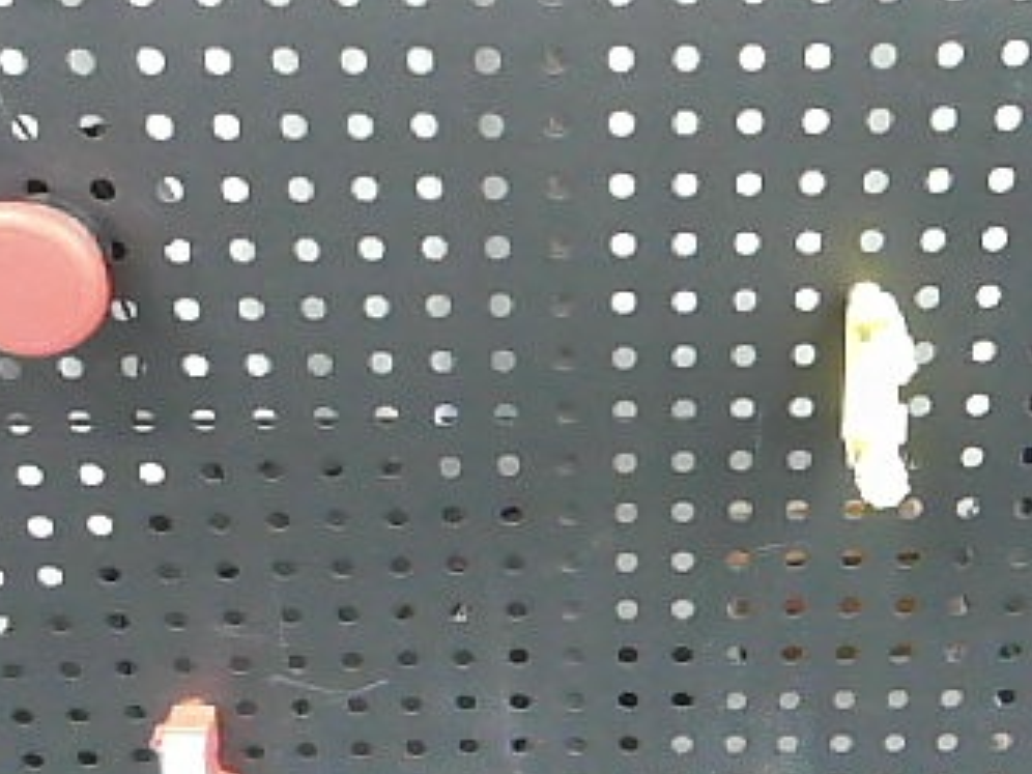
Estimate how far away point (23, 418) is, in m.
0.403
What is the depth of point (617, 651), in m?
0.442
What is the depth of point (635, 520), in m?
0.425
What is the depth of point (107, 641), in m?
0.435
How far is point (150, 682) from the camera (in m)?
0.442
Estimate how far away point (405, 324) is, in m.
0.394
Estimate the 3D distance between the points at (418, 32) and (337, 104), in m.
0.026
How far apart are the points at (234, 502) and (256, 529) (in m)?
0.010
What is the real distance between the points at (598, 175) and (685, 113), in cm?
2.7
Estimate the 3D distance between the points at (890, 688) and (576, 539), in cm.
10.3
